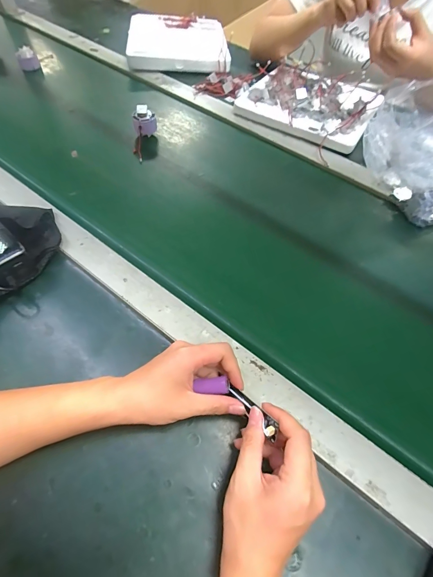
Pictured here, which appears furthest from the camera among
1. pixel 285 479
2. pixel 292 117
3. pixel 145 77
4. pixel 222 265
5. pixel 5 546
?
pixel 145 77

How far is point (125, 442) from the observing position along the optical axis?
33.7 cm

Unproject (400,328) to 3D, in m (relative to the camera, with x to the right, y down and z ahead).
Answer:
(0.274, 0.059, 0.455)

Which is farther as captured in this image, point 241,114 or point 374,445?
point 241,114

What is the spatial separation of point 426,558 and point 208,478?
0.216m

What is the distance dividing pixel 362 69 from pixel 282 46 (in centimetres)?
20.4

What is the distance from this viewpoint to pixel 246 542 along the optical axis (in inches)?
9.66

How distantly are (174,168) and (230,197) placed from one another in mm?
124

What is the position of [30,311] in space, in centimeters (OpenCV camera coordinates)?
(-25.4, 3.1, 41.6)

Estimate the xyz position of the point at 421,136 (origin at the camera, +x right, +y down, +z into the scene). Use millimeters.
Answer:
(301, -223, 447)

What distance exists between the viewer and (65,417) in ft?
0.966

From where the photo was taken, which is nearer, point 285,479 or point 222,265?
point 285,479

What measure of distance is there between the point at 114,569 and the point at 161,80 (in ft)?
2.896

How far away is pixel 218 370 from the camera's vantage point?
0.350 m

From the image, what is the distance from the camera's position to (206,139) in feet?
2.035

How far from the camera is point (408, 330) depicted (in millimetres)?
452

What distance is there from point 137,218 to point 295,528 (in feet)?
1.530

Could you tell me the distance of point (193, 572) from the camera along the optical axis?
28.4 cm

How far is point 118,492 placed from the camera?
31.3 cm

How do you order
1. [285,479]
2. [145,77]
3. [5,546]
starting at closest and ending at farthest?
[285,479], [5,546], [145,77]

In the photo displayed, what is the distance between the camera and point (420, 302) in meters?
0.461

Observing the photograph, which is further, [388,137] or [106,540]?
[388,137]

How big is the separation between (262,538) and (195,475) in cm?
10.0
